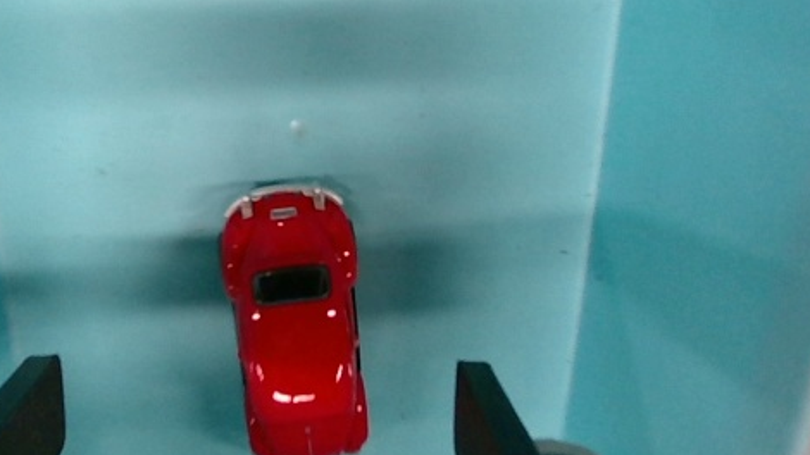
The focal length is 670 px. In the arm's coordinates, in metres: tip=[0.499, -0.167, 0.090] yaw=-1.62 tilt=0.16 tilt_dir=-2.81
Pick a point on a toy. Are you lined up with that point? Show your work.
Toy: pixel (297, 342)
Spot straight below the gripper: (264, 289)
Offset right in the picture ≈ 0.010 m
Offset up in the picture ≈ -0.017 m
Picture right, in the arm's axes = (cos(yaw), sin(yaw)) = (cos(-1.62), sin(-1.62)) = (-0.049, -0.999)
Picture up, in the arm's axes = (-sin(yaw), cos(yaw)) = (0.999, -0.049)
Move = offset right × picture right + offset up × picture up = 0.010 × (-0.049, -0.999) + (-0.017) × (0.999, -0.049) = (-0.017, -0.009) m
New position = tip + move = (0.499, -0.167) + (-0.017, -0.009) = (0.482, -0.176) m
Length of the move = √((-0.017)² + (-0.009)²) = 0.019 m
Lined up (within 0.02 m)? 0.019 < 0.02, so yes
